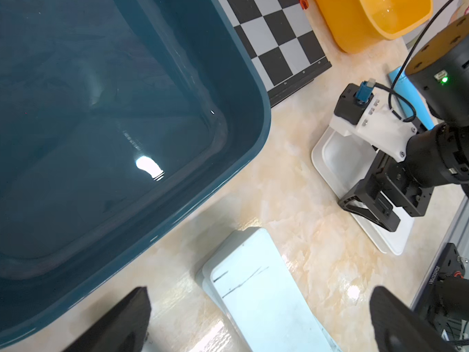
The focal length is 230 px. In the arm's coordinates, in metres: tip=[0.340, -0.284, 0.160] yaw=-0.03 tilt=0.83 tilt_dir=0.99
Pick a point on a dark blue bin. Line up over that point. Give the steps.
Dark blue bin: at (102, 113)
Spot straight below the gripper: (184, 256)
Error right in the picture ~ -0.080 m
Error up in the picture ~ 0.118 m
Picture right, in the arm's axes = (cos(yaw), sin(yaw)) = (cos(-0.03), sin(-0.03)) = (1.000, -0.030)
Picture up, in the arm's axes = (-sin(yaw), cos(yaw)) = (0.030, 1.000)
Move = error right * picture right + error up * picture up = -0.080 * (1.000, -0.030) + 0.118 * (0.030, 1.000) = (-0.076, 0.120) m
Target = tip + move = (0.340, -0.284) + (-0.076, 0.120) = (0.264, -0.164) m
Length of the move = sqrt((-0.076)**2 + 0.120**2) = 0.142 m
Lined up before the move (within 0.02 m)? 0.142 >= 0.02, so no
